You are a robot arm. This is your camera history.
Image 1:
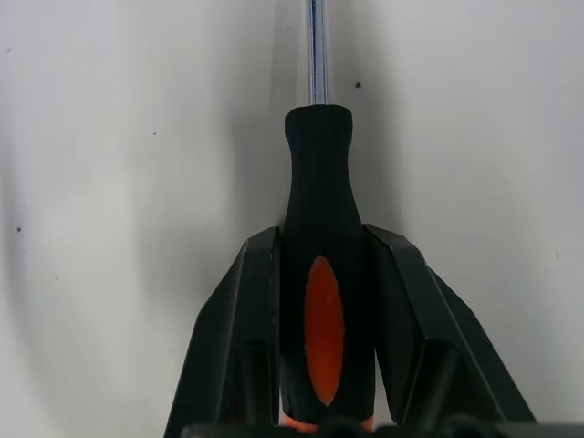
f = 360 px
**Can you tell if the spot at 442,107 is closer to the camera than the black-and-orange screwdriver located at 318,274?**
No.

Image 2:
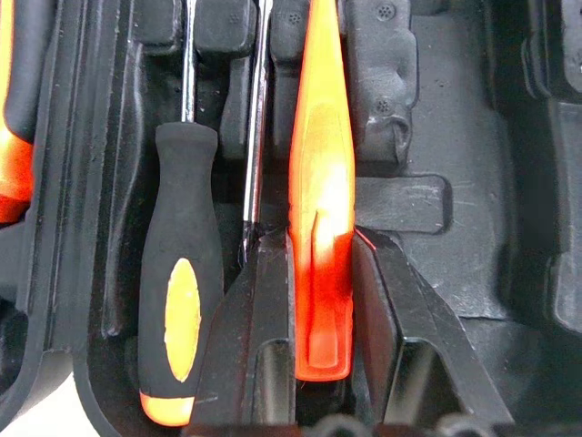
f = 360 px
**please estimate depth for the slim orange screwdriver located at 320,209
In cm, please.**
8.9

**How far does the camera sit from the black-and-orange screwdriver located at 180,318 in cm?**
9.6

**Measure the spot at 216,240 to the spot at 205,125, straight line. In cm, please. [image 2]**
4.0

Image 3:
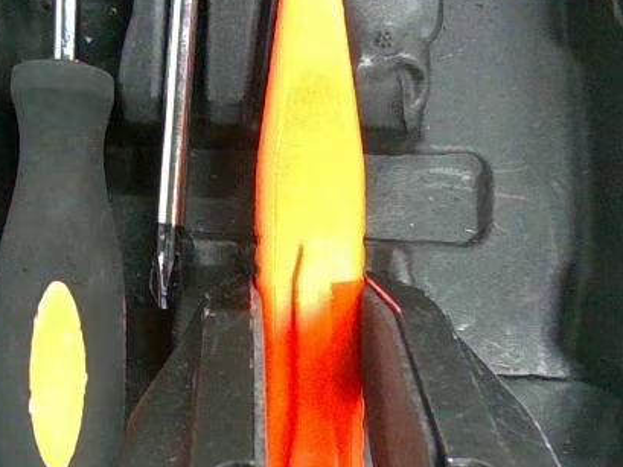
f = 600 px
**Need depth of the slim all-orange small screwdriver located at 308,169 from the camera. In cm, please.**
9.2

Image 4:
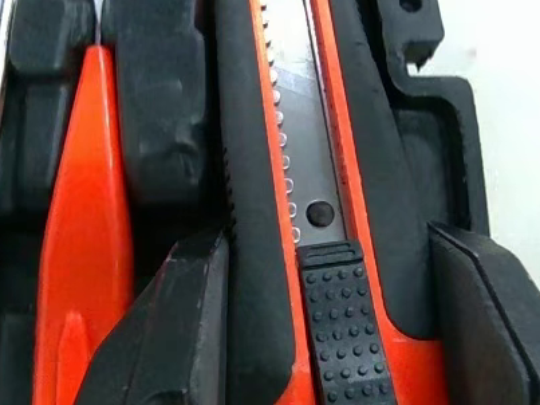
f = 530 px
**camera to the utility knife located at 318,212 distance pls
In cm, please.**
9.9

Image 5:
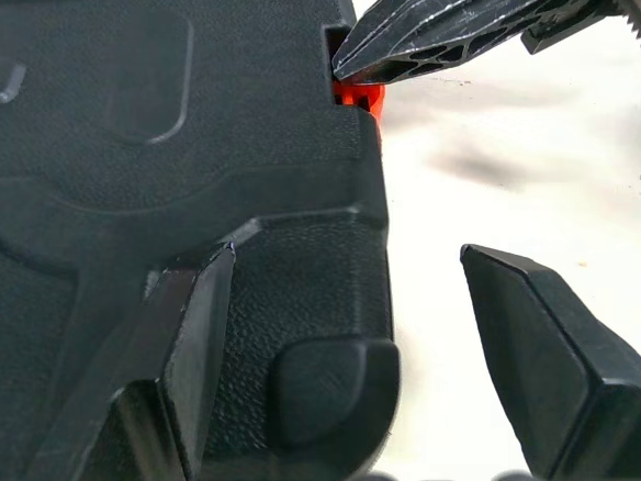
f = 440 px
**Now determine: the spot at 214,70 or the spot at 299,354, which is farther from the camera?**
spot at 214,70

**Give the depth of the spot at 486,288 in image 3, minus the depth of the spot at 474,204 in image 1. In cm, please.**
2.2

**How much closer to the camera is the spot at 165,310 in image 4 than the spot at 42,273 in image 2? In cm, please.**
2.5

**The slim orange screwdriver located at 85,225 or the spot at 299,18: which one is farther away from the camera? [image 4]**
spot at 299,18

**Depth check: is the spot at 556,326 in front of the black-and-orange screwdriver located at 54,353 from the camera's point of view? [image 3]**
No.

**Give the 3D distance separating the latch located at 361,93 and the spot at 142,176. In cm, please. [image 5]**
7.3

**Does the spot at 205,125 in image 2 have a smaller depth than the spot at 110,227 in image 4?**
No.

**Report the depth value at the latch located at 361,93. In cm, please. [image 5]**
14.2

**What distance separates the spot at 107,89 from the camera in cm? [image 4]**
10.2

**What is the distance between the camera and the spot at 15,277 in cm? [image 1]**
9.8

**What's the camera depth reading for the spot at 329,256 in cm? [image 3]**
9.0

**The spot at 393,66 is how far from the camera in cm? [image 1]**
10.3

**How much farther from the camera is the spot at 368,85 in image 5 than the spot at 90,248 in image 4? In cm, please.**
4.5

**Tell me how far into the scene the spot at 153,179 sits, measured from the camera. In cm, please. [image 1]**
10.0

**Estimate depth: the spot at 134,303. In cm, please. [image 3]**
11.4

